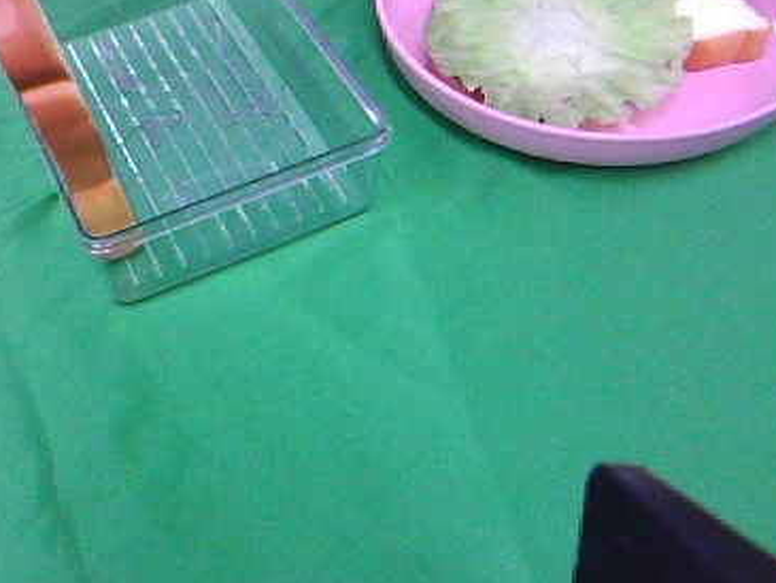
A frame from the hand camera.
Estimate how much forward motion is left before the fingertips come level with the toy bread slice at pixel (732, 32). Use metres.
0.384
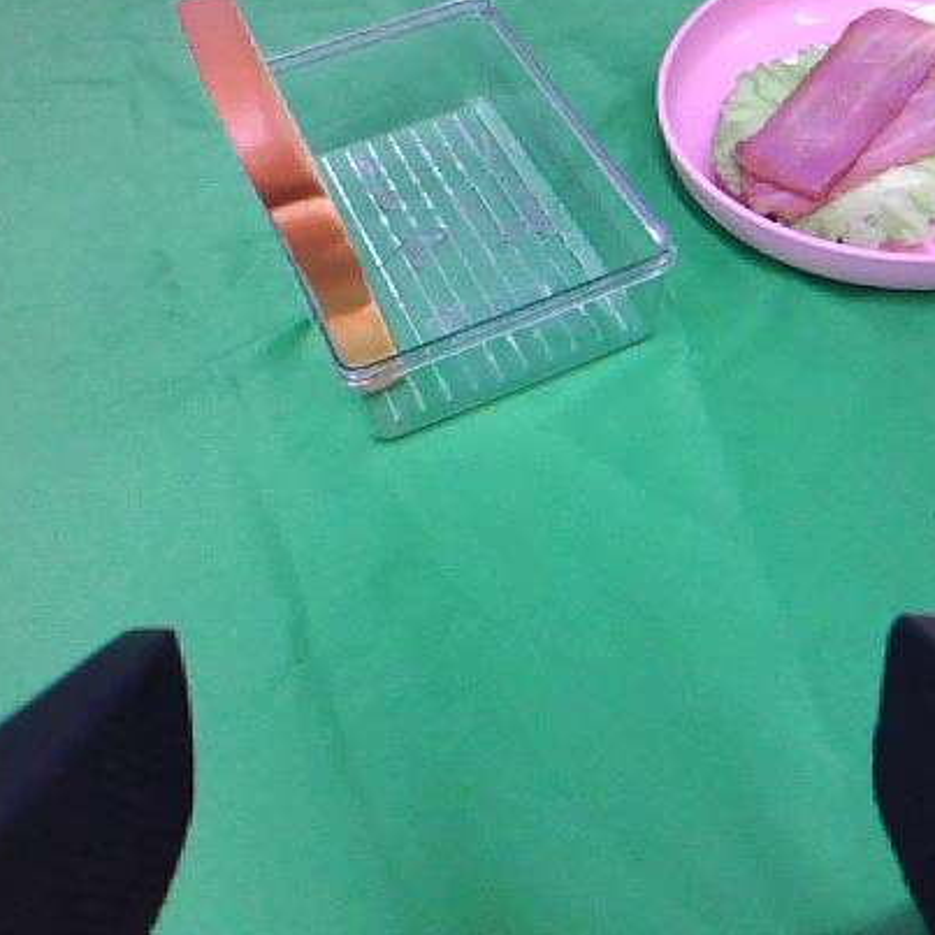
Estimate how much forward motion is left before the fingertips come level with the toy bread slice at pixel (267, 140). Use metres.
0.268
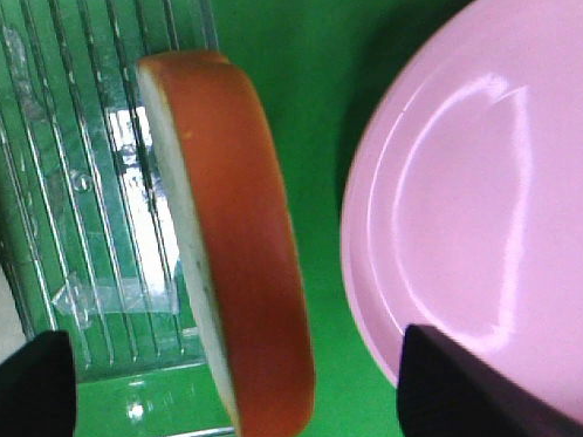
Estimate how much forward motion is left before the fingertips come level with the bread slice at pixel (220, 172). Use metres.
0.007
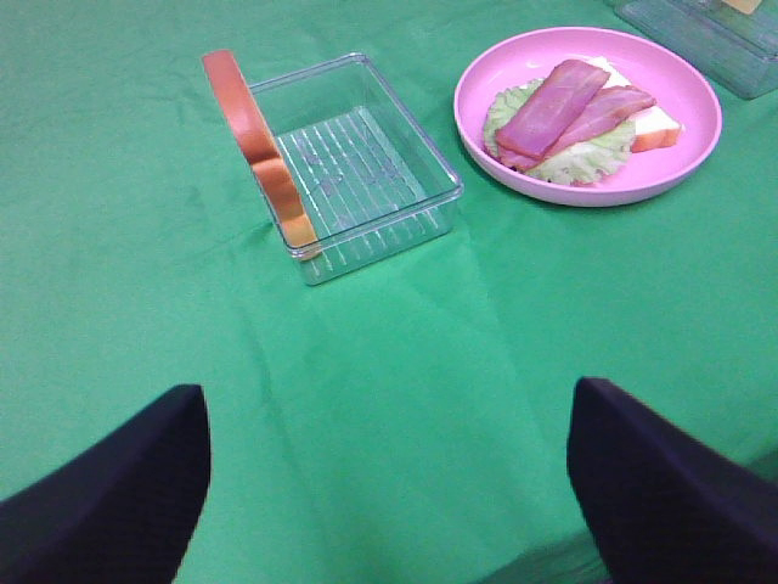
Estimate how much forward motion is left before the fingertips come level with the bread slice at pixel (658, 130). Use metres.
0.384
